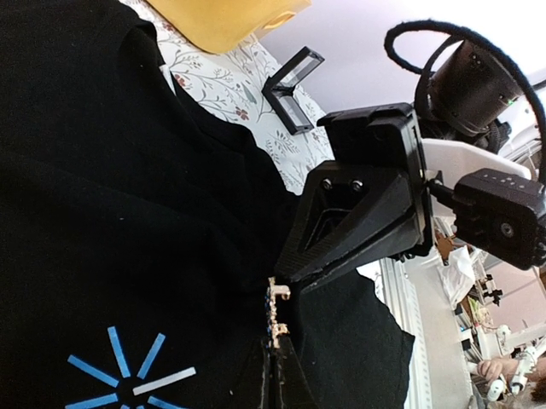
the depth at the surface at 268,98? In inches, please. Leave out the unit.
13.5

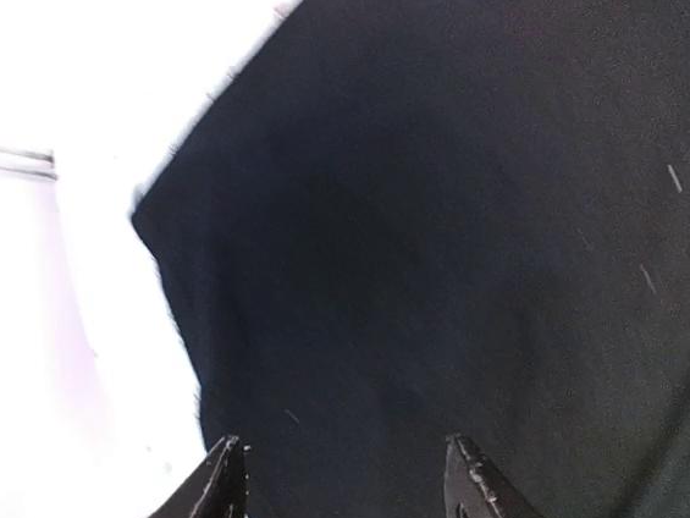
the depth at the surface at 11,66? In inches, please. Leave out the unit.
10.7

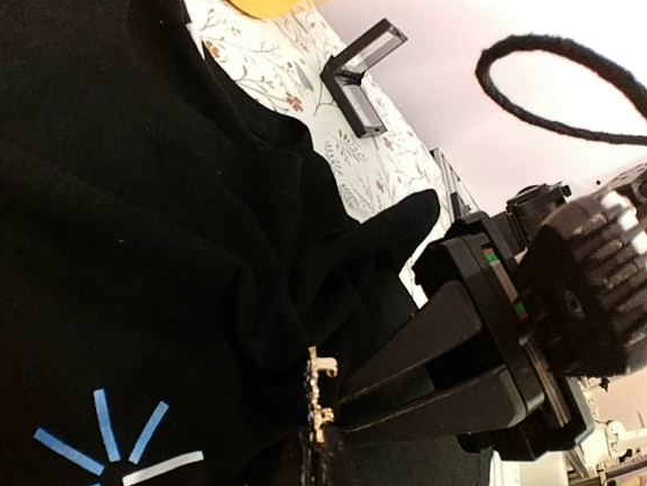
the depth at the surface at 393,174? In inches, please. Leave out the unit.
14.6

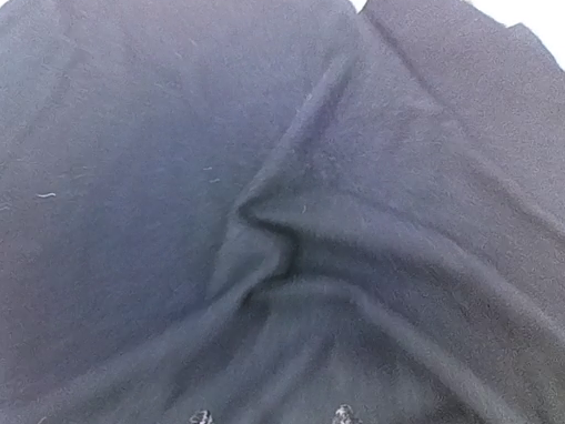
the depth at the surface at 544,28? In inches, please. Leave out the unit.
8.2

